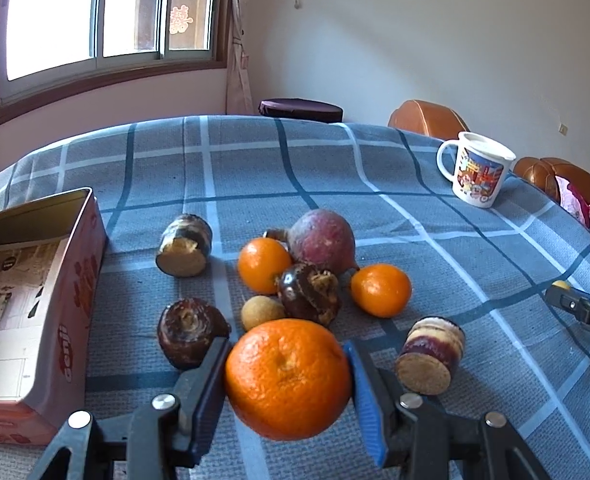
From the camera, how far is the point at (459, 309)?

8.2 in.

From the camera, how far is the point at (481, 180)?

14.7 in.

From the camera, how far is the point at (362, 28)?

75.3 in.

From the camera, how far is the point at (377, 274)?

7.3 in.

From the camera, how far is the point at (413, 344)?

5.6 in.

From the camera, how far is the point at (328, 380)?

3.4 in.

